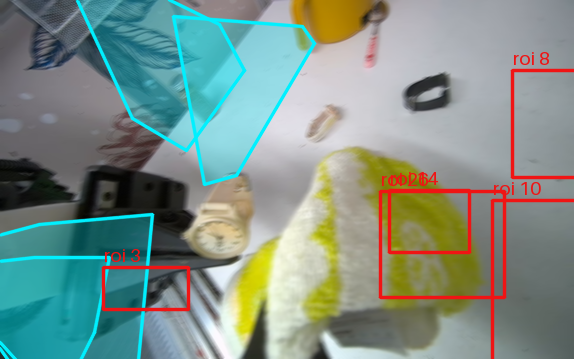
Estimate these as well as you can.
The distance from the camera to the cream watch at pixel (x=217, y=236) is 11 cm.
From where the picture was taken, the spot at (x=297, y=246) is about 7 cm away.
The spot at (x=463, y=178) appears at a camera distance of 27 cm.
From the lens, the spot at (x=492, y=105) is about 30 cm away.
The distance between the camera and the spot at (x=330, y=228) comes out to 8 cm.
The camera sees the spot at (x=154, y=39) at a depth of 56 cm.
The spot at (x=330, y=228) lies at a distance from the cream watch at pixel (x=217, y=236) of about 7 cm.
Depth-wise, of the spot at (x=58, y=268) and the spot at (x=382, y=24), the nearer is the spot at (x=58, y=268).
